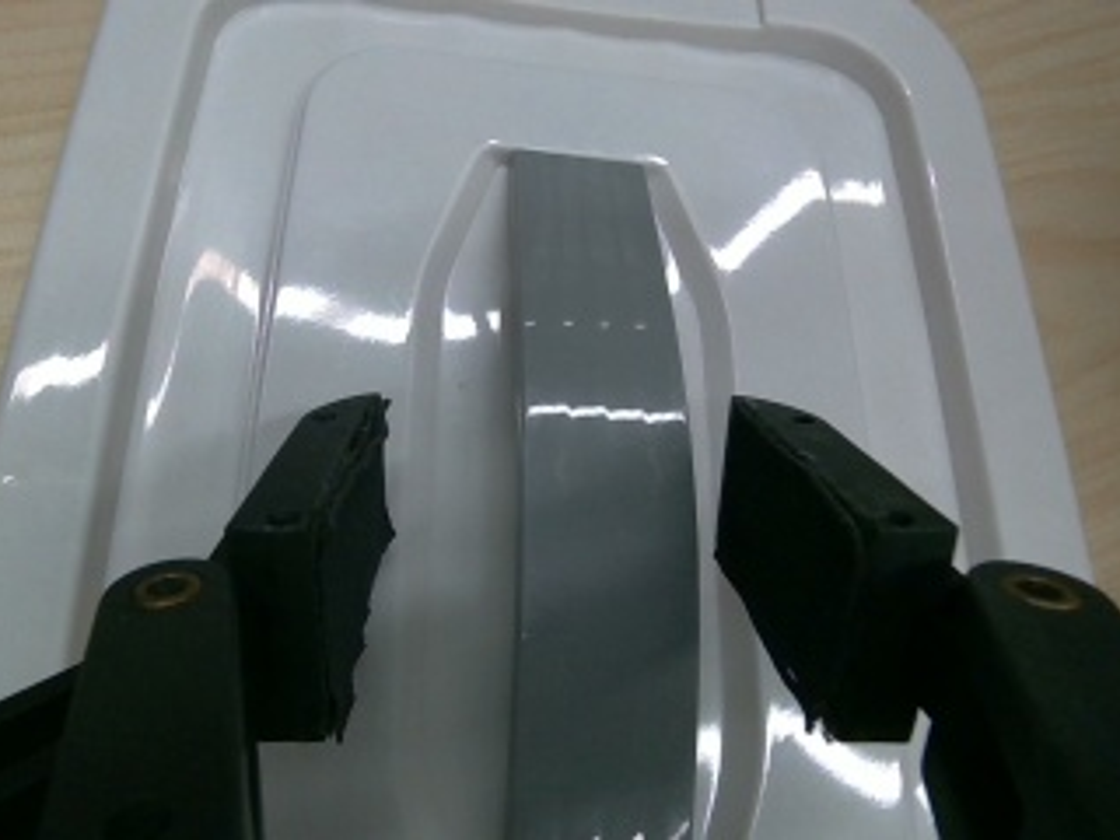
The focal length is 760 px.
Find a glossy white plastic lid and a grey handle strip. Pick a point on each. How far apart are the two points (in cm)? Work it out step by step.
Glossy white plastic lid: at (267, 278), depth: about 13.4 cm
Grey handle strip: at (610, 565), depth: about 9.2 cm
Difference across the image: about 6.9 cm
Depth difference = 13.4 - 9.2 = 4.2 cm
Total distance = sqrt(difference across the image^2 + depth difference^2) = sqrt(6.9^2 + 4.2^2) = 8.1 cm
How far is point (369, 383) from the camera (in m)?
0.132
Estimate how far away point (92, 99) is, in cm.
13.7
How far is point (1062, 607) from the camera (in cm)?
6.5
